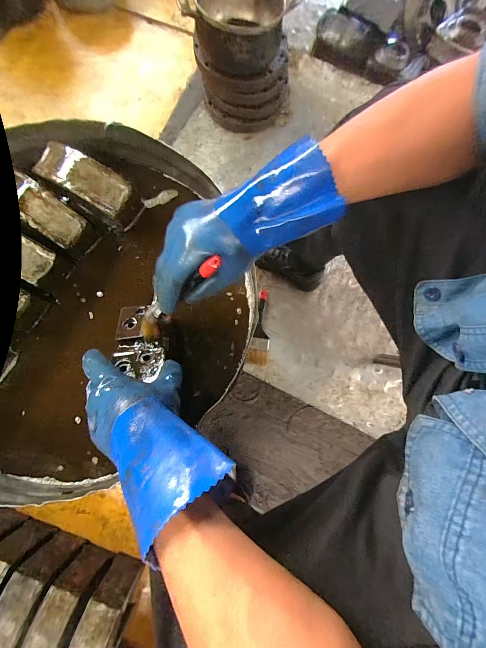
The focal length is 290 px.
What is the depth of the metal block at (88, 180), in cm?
47.0
